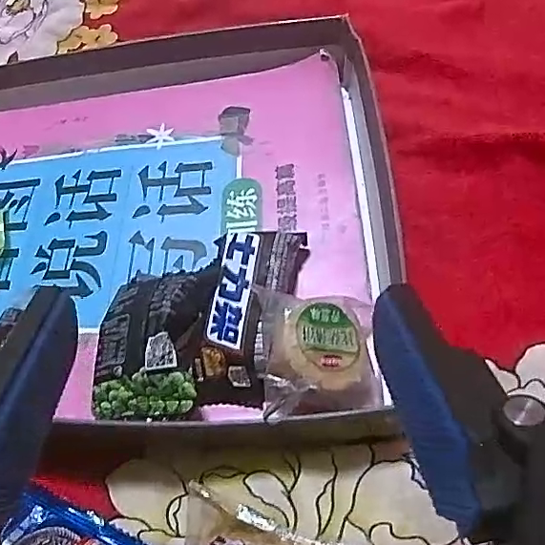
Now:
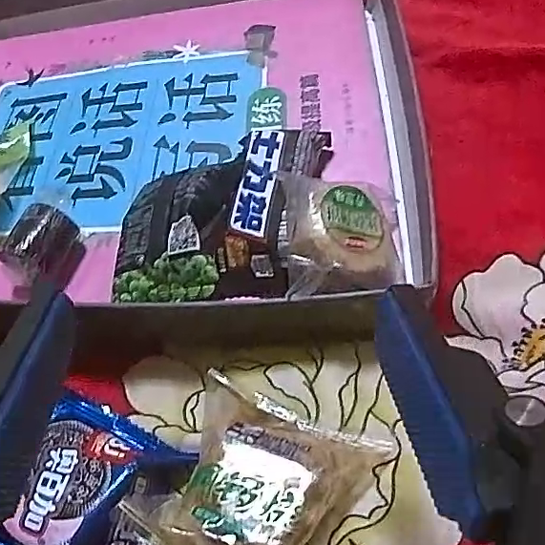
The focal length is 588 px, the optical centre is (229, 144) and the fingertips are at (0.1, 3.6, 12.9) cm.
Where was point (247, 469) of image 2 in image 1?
out of view
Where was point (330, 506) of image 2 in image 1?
out of view
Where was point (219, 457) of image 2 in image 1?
out of view
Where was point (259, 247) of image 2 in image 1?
[235, 359]
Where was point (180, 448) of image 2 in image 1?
out of view
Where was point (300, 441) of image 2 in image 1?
out of view
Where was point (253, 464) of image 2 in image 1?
out of view
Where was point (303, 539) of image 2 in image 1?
out of view
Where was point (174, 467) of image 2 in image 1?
out of view
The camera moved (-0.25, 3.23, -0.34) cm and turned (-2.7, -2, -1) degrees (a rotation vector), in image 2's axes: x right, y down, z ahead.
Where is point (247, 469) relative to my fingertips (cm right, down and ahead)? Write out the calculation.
Same point in image 1: out of view, so can't triangulate
Estimated depth ≈ 15.0 cm
Right of the camera ≈ 0.5 cm
Down from the camera ≈ 9.3 cm
Offset = (right, down, depth) − fingertips = (0.5, 9.3, 15.0) − (0.1, 3.6, 12.9) = (0.4, 5.7, 2.1) cm
Between the fingers? no
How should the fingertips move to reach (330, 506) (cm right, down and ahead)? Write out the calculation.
Same point in image 1: out of view, so can't triangulate
Estimated depth ≈ 14.4 cm
Right of the camera ≈ 2.9 cm
Down from the camera ≈ 10.4 cm
Offset = (right, down, depth) − fingertips = (2.9, 10.4, 14.4) − (0.1, 3.6, 12.9) = (2.8, 6.8, 1.5) cm
Between the fingers? no
